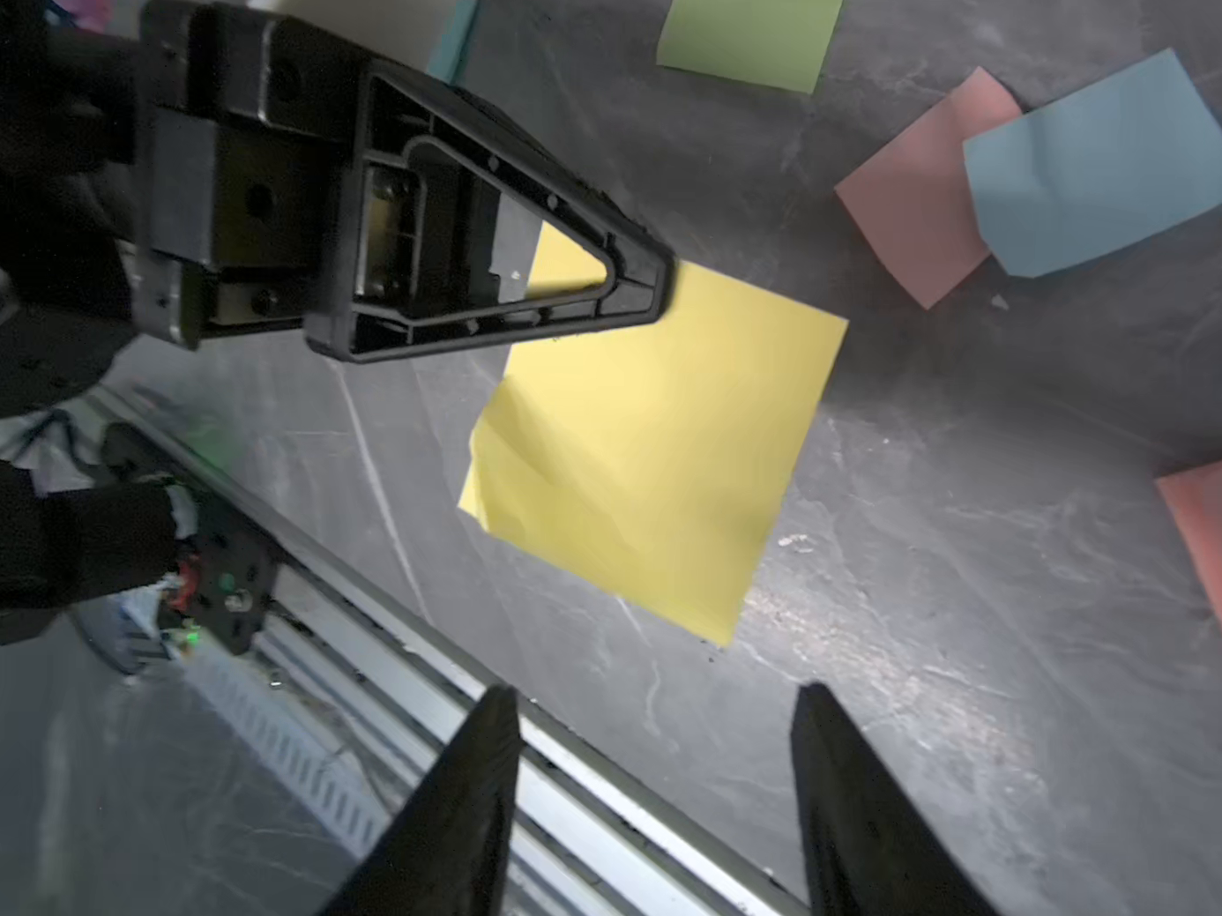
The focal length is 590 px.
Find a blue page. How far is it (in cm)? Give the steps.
Position in the image: (1119, 160)
Opposite edges: (1065, 97), (1131, 243)
Size in the image = √((1131 − 1065)² + (243 − 97)²) = 160 px
Actual size ≈ 5.2 cm
Distance from the camera = focal length × actual size ÷ size in the image = 590 × 5.2 ÷ 160 = 19.2 cm
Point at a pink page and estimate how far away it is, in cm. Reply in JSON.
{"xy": [902, 193], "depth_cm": 22.5}
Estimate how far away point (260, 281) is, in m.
0.14
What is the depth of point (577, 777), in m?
0.28
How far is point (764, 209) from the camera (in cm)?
24.8
